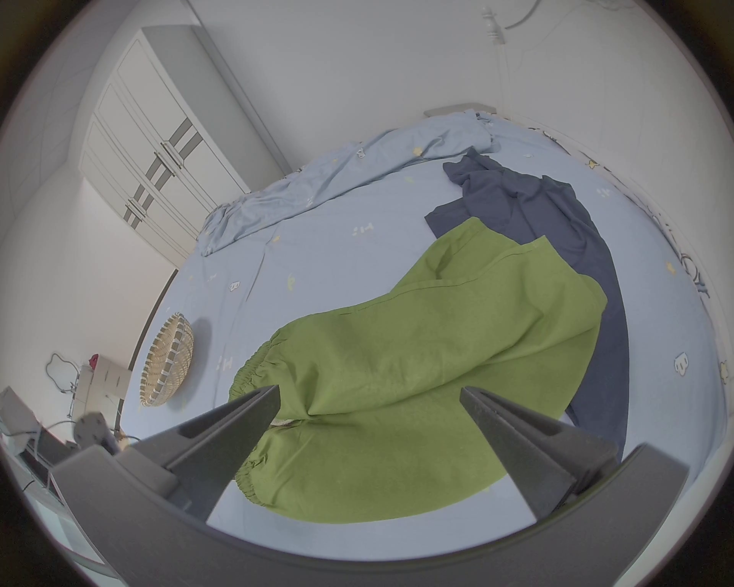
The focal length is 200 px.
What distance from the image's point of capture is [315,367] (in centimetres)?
24.8

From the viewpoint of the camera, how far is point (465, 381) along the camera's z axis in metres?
0.194

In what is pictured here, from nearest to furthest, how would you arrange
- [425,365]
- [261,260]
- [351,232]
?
[425,365], [351,232], [261,260]

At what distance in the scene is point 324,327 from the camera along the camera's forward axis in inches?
11.31

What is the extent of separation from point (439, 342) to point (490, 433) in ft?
0.476

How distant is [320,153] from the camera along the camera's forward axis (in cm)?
132.3

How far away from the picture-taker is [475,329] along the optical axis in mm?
194

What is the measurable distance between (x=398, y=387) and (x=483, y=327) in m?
0.109

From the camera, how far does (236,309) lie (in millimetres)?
444

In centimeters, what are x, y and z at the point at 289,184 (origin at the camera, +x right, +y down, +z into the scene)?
(-31.7, -44.5, 71.6)

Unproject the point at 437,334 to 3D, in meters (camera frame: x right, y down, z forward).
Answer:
(0.081, 0.047, 0.220)

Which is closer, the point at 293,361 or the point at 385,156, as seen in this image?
the point at 293,361

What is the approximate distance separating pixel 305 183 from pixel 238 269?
374 mm

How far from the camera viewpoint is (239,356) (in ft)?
1.157

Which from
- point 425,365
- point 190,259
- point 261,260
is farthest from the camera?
point 190,259

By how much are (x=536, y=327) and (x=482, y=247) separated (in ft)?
0.490

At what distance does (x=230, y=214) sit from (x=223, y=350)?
0.782 meters

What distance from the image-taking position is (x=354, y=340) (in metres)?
0.259

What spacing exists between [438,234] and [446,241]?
0.049 metres

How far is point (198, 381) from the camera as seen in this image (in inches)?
13.99

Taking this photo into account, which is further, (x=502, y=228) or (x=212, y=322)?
(x=212, y=322)

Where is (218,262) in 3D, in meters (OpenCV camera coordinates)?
(-0.600, -0.124, 0.681)

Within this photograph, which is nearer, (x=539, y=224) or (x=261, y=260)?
(x=539, y=224)
